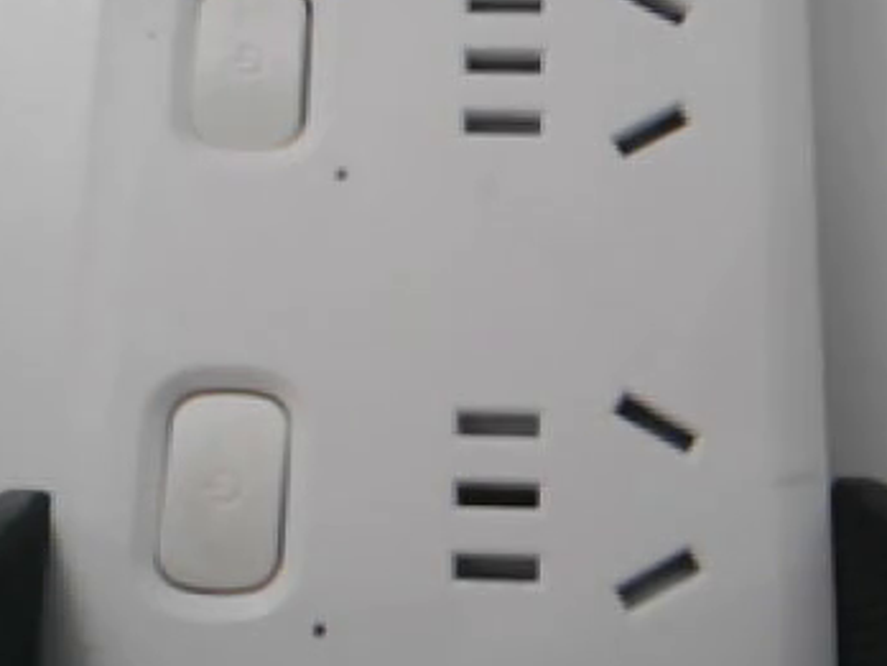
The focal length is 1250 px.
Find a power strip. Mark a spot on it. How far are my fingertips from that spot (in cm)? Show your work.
Where the fingertips would meet: at (443, 627), depth ≈ 12.0 cm
Power strip: at (439, 593), depth ≈ 10.1 cm
Ahead = object depth - fingertip depth = 10.1 - 12.0 = -1.9 cm
Right of the fingertips ≈ -0.1 cm
Down from the fingertips ≈ -0.8 cm
Straight-line distance = sqrt(ahead^2 + right^2 + down^2) = sqrt((-1.9)^2 + (-0.1)^2 + (-0.8)^2) = 2.1 cm
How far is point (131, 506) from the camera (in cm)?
10.4
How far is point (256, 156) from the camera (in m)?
0.110
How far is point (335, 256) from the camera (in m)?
0.108
